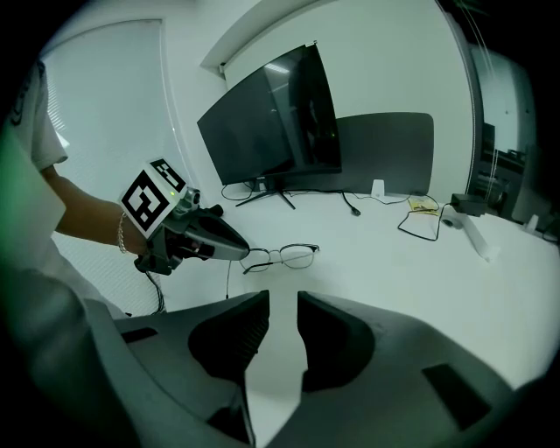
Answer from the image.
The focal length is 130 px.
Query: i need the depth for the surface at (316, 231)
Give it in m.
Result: 0.318 m
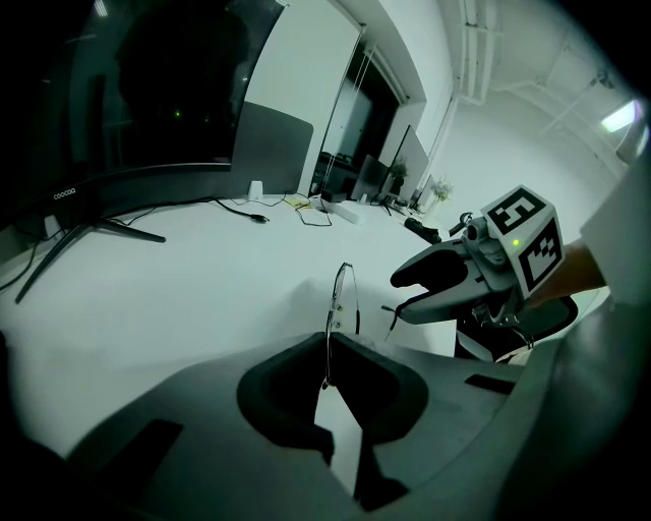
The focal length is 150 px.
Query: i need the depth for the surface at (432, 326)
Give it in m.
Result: 0.233 m
